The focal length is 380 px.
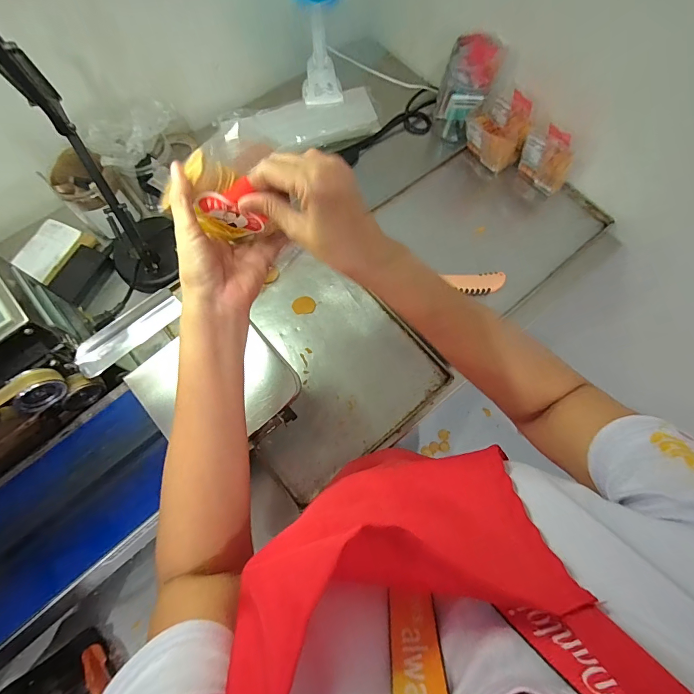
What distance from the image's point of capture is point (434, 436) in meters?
1.378

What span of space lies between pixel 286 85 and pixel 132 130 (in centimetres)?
36.3

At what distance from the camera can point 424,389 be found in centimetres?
60.8

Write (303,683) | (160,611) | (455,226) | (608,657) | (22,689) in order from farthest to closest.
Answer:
(455,226) > (22,689) > (160,611) > (303,683) > (608,657)

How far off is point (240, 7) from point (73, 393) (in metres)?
0.749

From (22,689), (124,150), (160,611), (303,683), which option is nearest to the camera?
(303,683)

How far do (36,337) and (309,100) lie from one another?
673mm

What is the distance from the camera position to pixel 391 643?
7.51 inches

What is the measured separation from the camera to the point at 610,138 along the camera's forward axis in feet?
2.051

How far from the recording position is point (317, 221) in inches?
11.06

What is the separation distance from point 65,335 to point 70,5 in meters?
0.529

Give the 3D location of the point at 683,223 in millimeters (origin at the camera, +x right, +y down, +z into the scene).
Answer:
(534, -196, 602)

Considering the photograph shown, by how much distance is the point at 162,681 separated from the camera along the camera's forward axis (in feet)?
0.701

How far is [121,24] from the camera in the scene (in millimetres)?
627

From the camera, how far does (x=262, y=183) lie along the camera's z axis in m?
0.288

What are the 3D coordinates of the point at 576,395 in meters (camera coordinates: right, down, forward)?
(0.199, 0.042, 0.329)

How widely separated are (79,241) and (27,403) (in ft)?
1.357

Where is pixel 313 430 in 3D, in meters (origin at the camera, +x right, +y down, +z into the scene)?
(-0.053, 0.131, 0.595)

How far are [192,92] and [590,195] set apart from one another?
2.640ft

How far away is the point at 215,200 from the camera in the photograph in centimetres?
31.7

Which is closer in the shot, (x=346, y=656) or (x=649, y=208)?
(x=346, y=656)

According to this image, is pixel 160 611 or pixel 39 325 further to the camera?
pixel 39 325

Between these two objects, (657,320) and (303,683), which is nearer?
(303,683)
